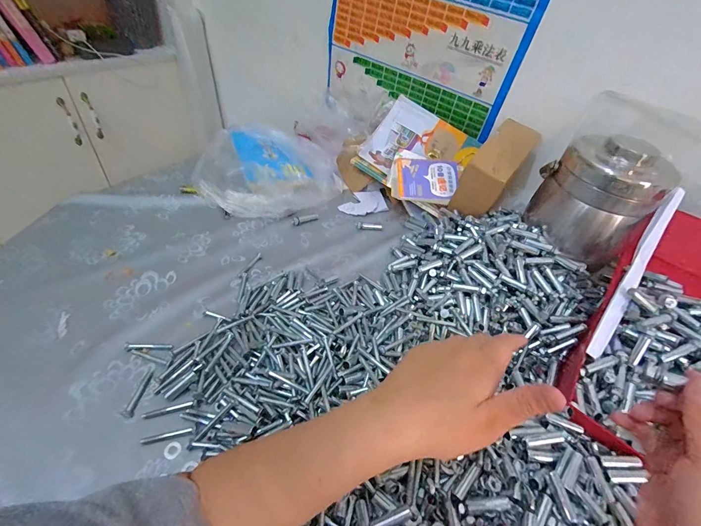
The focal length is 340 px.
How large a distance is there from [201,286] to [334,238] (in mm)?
246

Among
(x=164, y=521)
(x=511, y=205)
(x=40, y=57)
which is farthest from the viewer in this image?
(x=40, y=57)

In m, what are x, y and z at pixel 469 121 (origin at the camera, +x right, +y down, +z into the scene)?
(0.265, -0.318, 0.750)

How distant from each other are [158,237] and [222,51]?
3.329 ft

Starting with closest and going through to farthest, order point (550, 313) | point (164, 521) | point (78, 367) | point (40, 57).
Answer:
point (164, 521) → point (78, 367) → point (550, 313) → point (40, 57)

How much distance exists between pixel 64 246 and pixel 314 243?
0.406 m

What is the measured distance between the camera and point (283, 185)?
698 millimetres

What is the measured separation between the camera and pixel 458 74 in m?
0.711

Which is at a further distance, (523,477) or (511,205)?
(511,205)

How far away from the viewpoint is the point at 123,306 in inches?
18.60

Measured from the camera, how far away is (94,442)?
350 mm

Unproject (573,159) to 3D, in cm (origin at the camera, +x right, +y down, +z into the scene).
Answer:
(34.2, -15.8, 51.4)

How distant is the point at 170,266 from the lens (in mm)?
530

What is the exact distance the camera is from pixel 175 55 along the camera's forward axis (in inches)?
47.67

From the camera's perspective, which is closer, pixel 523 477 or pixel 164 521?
pixel 164 521

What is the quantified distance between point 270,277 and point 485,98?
0.579 metres

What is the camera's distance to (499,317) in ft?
1.620

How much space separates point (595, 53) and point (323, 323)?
652mm

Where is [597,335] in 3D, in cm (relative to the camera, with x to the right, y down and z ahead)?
(31.9, 9.4, 43.3)

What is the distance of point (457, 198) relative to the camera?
2.101 feet

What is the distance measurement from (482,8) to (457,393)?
0.715 meters

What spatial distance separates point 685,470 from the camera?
197 millimetres

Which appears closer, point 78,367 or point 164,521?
point 164,521
